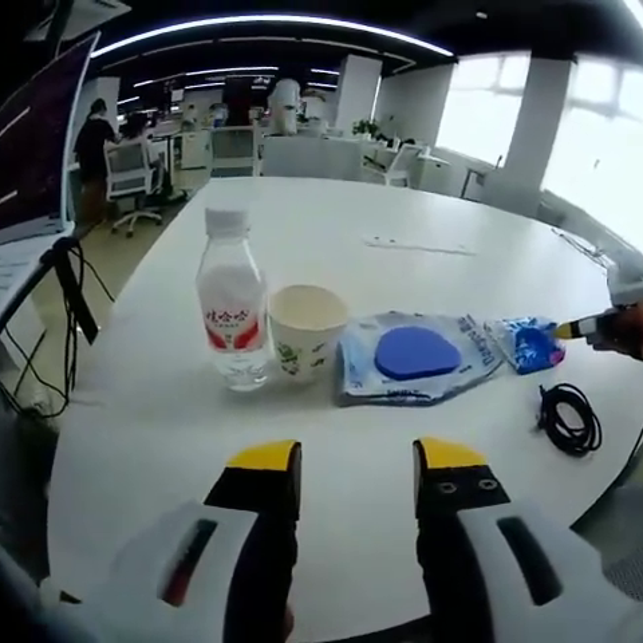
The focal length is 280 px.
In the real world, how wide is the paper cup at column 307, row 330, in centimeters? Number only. 6.0
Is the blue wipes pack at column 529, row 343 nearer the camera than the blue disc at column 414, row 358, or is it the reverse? blue disc
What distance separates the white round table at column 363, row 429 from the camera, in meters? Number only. 0.251
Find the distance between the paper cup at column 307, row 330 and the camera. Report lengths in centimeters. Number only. 22.6
